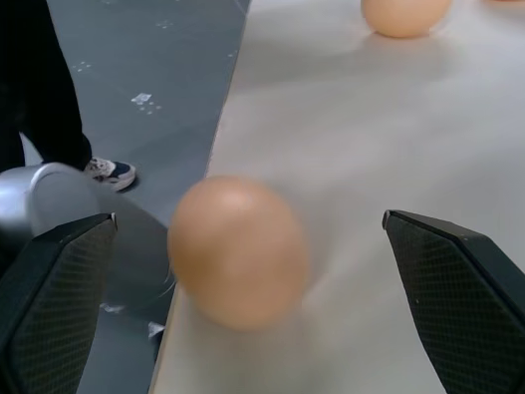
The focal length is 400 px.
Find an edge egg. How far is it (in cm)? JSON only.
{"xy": [238, 252], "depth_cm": 11.9}
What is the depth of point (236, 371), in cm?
11.8
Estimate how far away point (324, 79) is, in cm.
21.0
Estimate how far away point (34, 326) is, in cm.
6.1
